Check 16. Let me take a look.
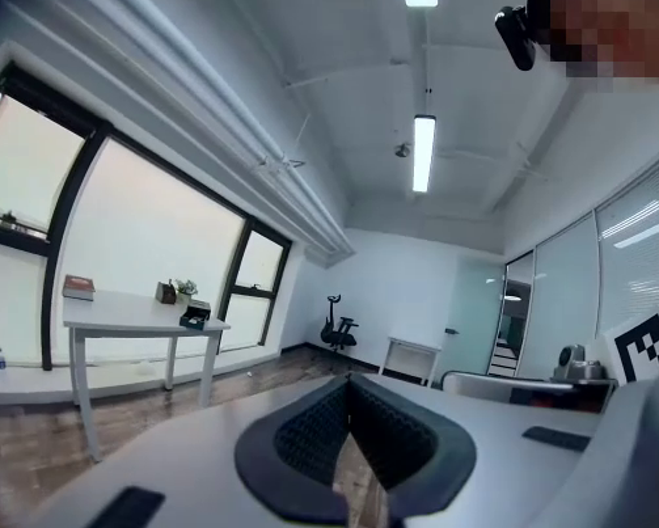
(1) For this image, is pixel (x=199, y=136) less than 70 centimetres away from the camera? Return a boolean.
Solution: False
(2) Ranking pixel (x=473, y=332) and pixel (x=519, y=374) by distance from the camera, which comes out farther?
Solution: Pixel (x=473, y=332)
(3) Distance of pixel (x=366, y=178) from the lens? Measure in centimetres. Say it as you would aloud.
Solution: Three hundred forty-three centimetres
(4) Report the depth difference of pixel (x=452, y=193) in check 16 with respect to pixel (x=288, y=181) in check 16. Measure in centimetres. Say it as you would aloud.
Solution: One hundred twenty-nine centimetres
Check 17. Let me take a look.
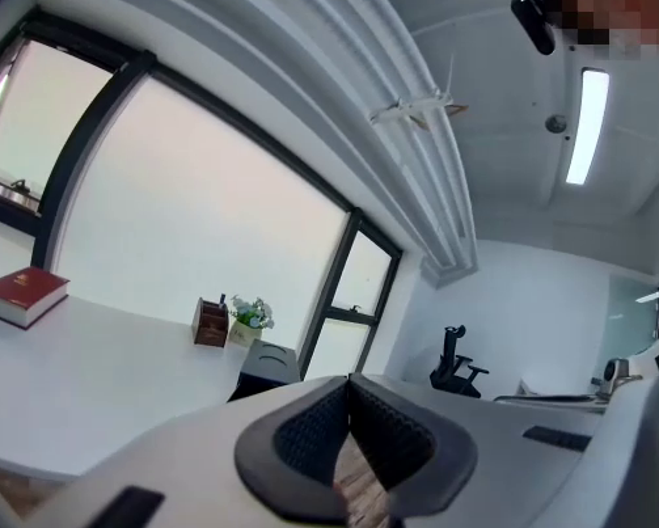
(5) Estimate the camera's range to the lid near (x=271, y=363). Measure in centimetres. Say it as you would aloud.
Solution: Fifty centimetres
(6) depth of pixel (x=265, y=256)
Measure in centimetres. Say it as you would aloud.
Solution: One hundred twenty-two centimetres
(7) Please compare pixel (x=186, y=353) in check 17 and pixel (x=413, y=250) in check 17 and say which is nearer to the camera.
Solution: Pixel (x=186, y=353) in check 17
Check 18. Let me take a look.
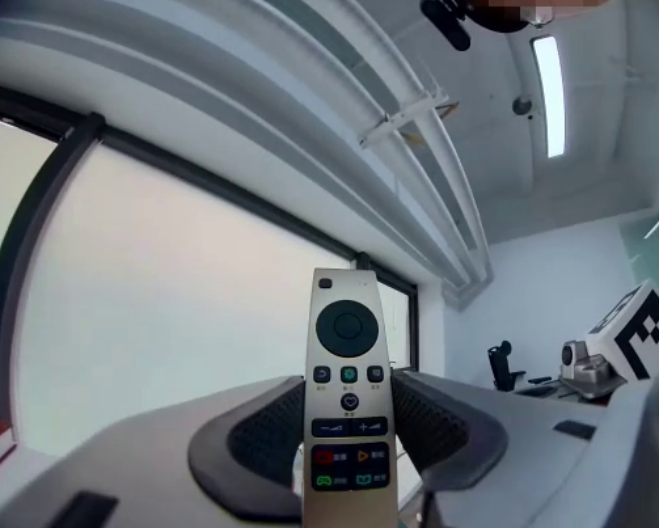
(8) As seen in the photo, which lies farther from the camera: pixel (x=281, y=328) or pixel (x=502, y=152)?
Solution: Pixel (x=502, y=152)
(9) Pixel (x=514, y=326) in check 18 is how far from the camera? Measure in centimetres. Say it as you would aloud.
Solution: One hundred seventy-five centimetres
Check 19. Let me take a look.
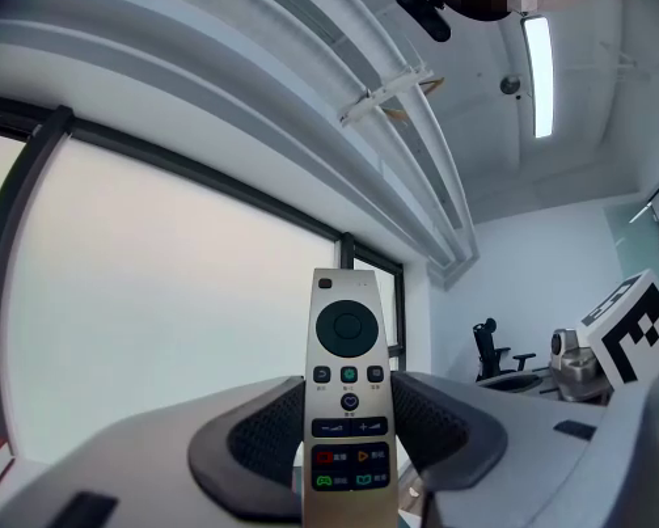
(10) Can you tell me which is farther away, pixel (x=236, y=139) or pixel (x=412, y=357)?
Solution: Pixel (x=412, y=357)
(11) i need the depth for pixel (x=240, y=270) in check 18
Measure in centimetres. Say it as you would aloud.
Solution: Eighty-eight centimetres
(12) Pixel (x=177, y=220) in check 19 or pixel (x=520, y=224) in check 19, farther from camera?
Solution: Pixel (x=520, y=224) in check 19
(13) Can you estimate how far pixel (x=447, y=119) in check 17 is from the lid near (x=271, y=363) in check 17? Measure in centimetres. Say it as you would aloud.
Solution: One hundred twenty-six centimetres
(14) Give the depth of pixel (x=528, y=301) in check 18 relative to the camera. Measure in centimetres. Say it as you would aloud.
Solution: One hundred seventy-one centimetres
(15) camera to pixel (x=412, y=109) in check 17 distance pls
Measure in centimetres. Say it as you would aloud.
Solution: Seventy-six centimetres
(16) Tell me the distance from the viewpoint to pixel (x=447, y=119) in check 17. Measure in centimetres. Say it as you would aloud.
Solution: Seventy-seven centimetres
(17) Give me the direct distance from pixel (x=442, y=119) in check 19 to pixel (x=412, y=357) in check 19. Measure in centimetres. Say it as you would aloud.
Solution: Two hundred sixty-two centimetres
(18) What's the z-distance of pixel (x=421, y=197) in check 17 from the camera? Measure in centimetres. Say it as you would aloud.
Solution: One hundred forty-nine centimetres
